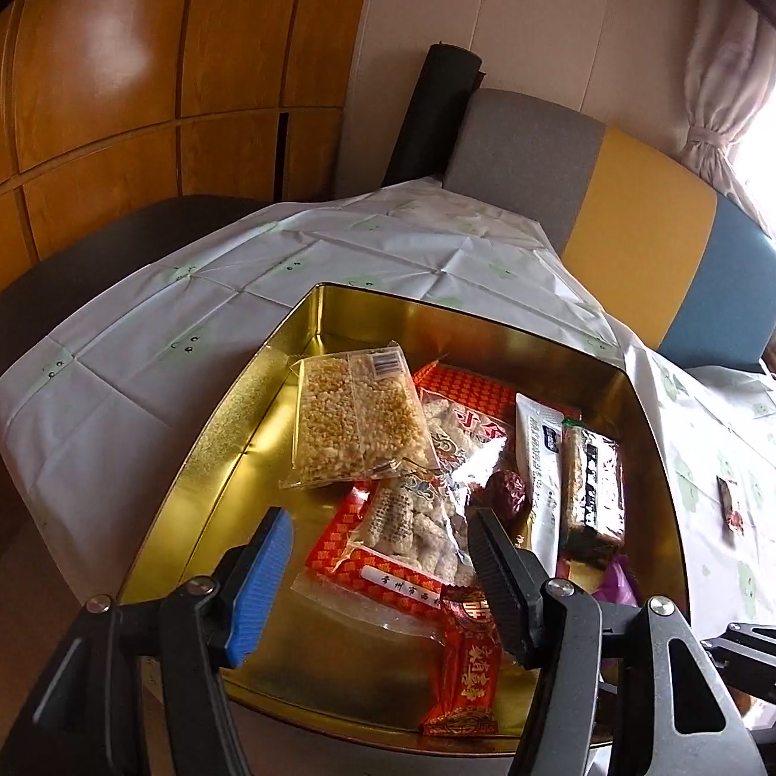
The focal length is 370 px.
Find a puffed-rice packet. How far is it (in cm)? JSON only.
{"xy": [357, 418], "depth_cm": 21.0}
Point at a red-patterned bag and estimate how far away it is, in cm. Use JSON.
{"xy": [416, 513], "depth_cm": 19.6}
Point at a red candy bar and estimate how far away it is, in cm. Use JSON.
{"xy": [465, 663], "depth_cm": 13.2}
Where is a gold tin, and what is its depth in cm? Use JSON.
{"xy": [239, 418], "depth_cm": 20.7}
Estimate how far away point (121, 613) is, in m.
0.062
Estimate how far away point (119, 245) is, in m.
0.421
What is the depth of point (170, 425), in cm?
22.9
